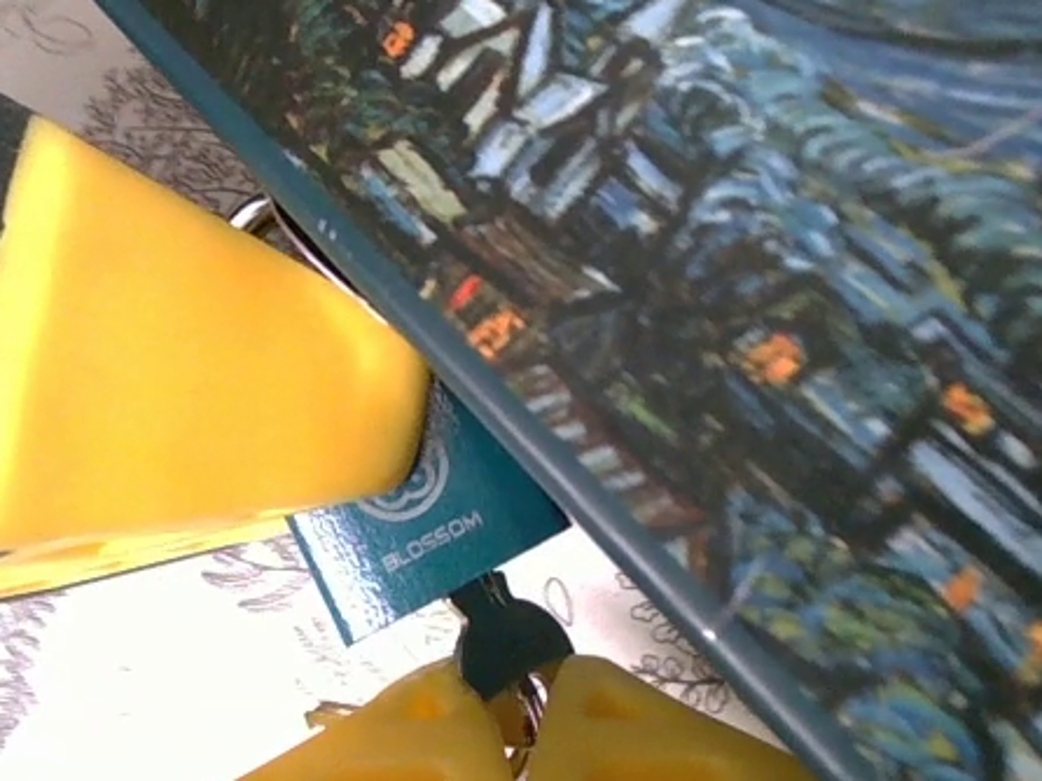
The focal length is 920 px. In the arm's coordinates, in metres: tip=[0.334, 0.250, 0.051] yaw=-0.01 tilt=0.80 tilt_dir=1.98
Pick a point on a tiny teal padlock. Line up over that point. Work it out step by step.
Tiny teal padlock: pixel (414, 534)
Where the gripper would land: (617, 688)
Error right in the picture ≈ -0.004 m
Error up in the picture ≈ 0.018 m
Picture right, in the arm's axes = (cos(yaw), sin(yaw)) = (cos(-0.01), sin(-0.01)) = (1.000, -0.010)
Picture up, in the arm's axes = (-sin(yaw), cos(yaw)) = (0.010, 1.000)
Move = error right × picture right + error up × picture up = -0.004 × (1.000, -0.010) + 0.018 × (0.010, 1.000) = (-0.004, 0.018) m
New position = tip + move = (0.334, 0.250) + (-0.004, 0.018) = (0.330, 0.268) m
Length of the move = √((-0.004)² + 0.018²) = 0.018 m
Lined up to begin with (within 0.02 m)? 0.018 < 0.02, so yes
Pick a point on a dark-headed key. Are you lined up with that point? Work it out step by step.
Dark-headed key: pixel (512, 634)
Where the gripper would land: (617, 688)
Error right in the picture ≈ 0.001 m
Error up in the picture ≈ 0.008 m
Picture right, in the arm's axes = (cos(yaw), sin(yaw)) = (cos(-0.01), sin(-0.01)) = (1.000, -0.010)
Picture up, in the arm's axes = (-sin(yaw), cos(yaw)) = (0.010, 1.000)
Move = error right × picture right + error up × picture up = 0.001 × (1.000, -0.010) + 0.008 × (0.010, 1.000) = (0.001, 0.008) m
New position = tip + move = (0.334, 0.250) + (0.001, 0.008) = (0.335, 0.258) m
Length of the move = √(0.001² + 0.008²) = 0.008 m
Lined up (within 0.02 m)? 0.008 < 0.02, so yes
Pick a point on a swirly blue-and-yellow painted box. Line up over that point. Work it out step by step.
Swirly blue-and-yellow painted box: pixel (853, 249)
Where the gripper would land: (617, 688)
Error right in the picture ≈ 0.038 m
Error up in the picture ≈ 0.029 m
Picture right, in the arm's axes = (cos(yaw), sin(yaw)) = (cos(-0.01), sin(-0.01)) = (1.000, -0.010)
Picture up, in the arm's axes = (-sin(yaw), cos(yaw)) = (0.010, 1.000)
Move = error right × picture right + error up × picture up = 0.038 × (1.000, -0.010) + 0.029 × (0.010, 1.000) = (0.038, 0.029) m
New position = tip + move = (0.334, 0.250) + (0.038, 0.029) = (0.372, 0.279) m
Length of the move = √(0.038² + 0.029²) = 0.048 m
Lined up to begin with (within 0.02 m)? 0.048 ≥ 0.02, so no
